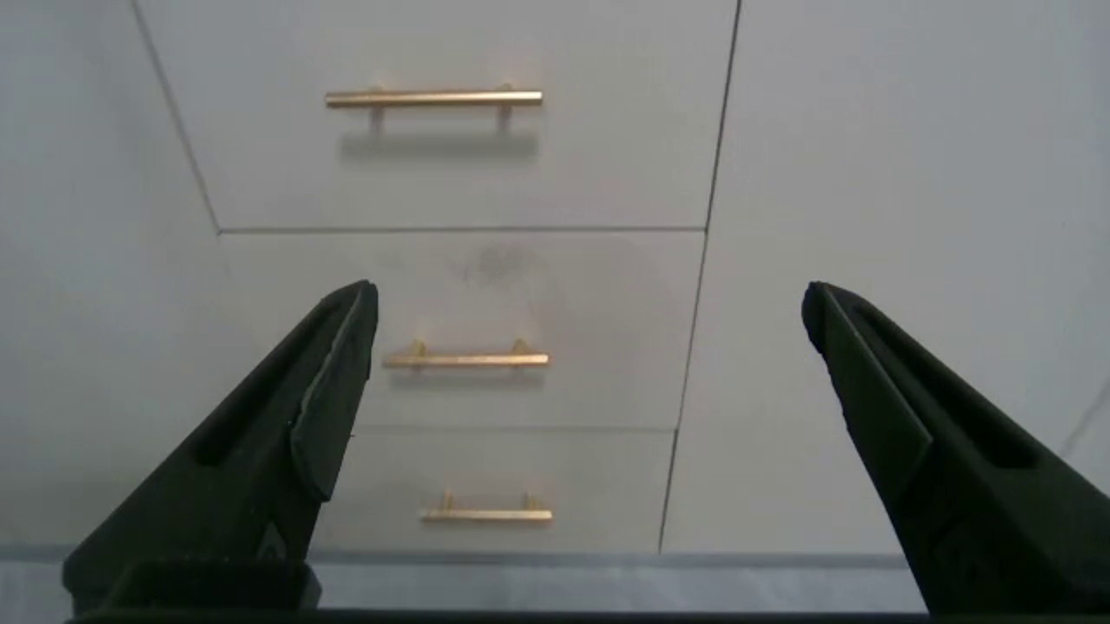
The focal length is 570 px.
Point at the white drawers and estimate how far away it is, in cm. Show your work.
Location: (469, 174)
Edges: (181, 114), (715, 114)
Size in the image = 715 − 181 = 534 px
Real size ≈ 39.1 cm
Depth = focal length × real size / size in the image = 570 × 39.1 / 534 = 41.7 cm
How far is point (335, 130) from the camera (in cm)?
41.8
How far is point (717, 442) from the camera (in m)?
0.615
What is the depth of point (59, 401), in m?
0.602
